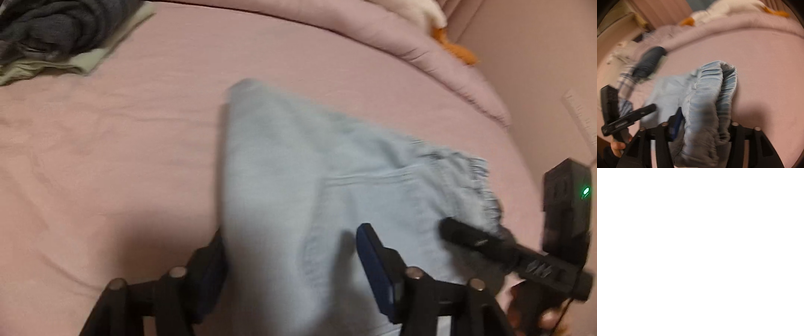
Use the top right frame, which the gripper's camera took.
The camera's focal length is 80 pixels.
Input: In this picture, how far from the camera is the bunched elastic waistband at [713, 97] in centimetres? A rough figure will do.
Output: 8 cm
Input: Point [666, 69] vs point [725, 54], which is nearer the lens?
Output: Point [725, 54]
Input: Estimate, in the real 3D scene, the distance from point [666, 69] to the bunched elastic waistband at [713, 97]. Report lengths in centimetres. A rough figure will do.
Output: 32 cm
